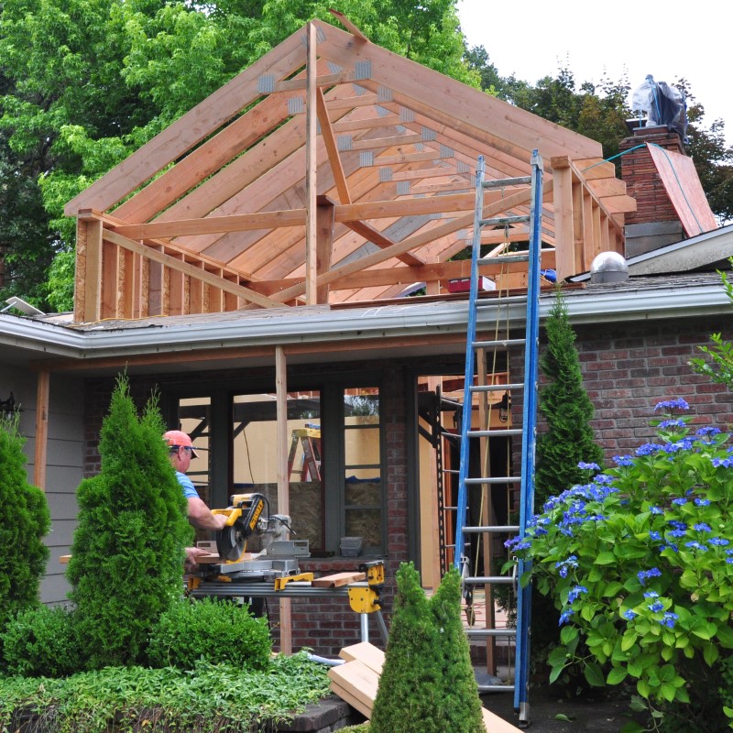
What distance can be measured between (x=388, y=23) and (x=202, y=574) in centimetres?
1556

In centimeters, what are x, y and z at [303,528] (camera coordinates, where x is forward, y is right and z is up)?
(957, -61, -156)

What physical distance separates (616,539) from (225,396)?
5343mm

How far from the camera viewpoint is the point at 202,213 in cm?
1080

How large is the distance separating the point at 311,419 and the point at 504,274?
9.49 ft

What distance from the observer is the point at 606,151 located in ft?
76.8

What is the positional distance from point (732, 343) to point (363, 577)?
3.18 metres

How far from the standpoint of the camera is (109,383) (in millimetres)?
9891

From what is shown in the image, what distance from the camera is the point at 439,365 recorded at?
9.21 metres

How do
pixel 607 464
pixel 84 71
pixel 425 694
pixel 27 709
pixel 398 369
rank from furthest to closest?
1. pixel 84 71
2. pixel 398 369
3. pixel 607 464
4. pixel 27 709
5. pixel 425 694

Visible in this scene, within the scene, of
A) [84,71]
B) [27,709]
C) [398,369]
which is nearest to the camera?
[27,709]

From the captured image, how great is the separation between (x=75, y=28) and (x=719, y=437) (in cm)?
1849

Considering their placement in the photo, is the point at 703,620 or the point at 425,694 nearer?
the point at 425,694

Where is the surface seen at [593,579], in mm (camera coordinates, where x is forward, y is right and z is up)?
(5477, 1255, -1179)

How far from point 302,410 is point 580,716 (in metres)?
4.44

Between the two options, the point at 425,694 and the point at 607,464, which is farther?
the point at 607,464

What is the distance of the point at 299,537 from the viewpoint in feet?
31.2

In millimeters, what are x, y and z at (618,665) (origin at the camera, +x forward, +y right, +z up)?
(5367, 1364, -1623)

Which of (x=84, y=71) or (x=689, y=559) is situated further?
(x=84, y=71)

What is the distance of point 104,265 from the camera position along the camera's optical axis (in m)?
10.2

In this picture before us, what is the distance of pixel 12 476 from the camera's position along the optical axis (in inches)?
234

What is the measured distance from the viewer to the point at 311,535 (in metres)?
9.53

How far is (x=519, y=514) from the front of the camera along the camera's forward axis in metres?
7.04
